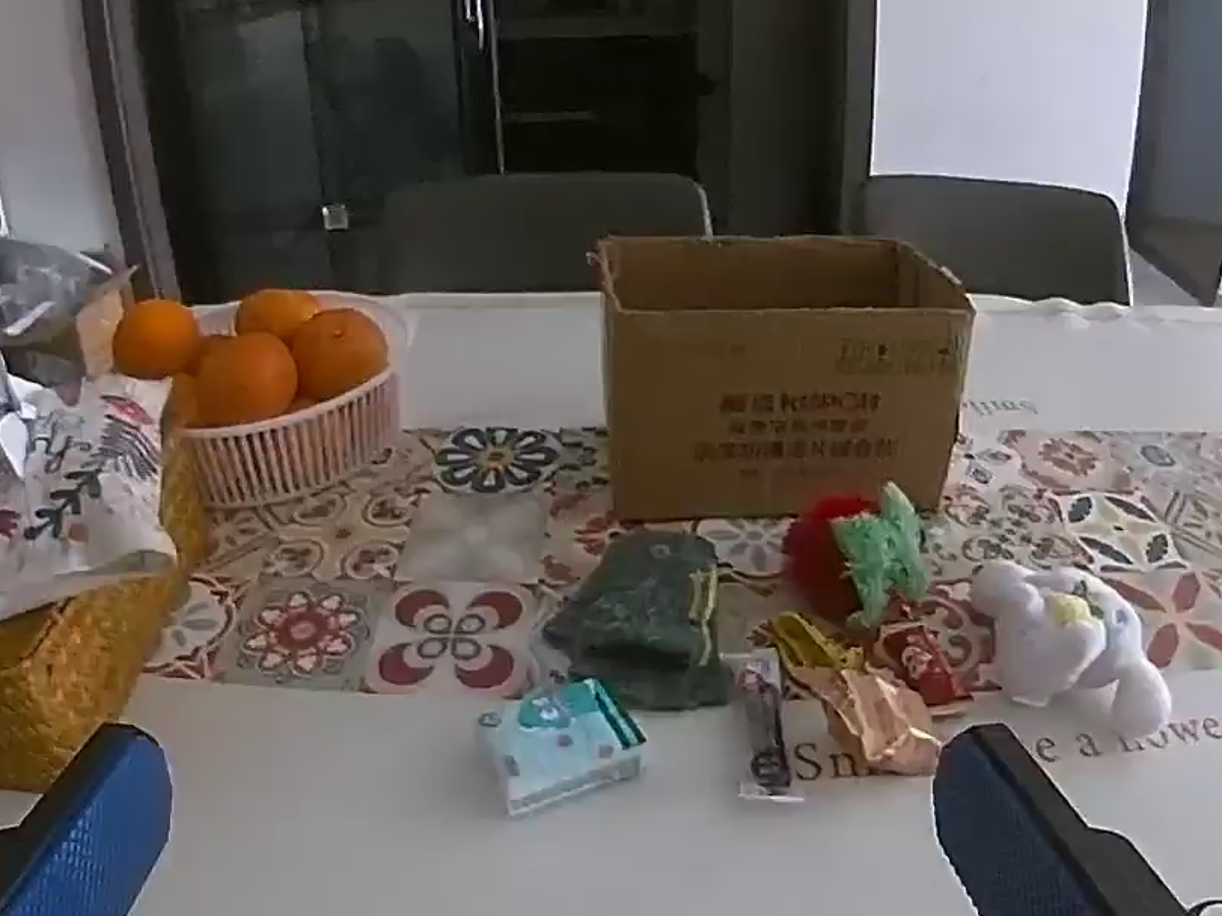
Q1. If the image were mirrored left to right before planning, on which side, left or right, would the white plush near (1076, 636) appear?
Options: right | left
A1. left

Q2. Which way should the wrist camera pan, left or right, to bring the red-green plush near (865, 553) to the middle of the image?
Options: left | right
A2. right

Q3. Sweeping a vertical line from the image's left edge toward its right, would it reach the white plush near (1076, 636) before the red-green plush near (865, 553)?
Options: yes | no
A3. no

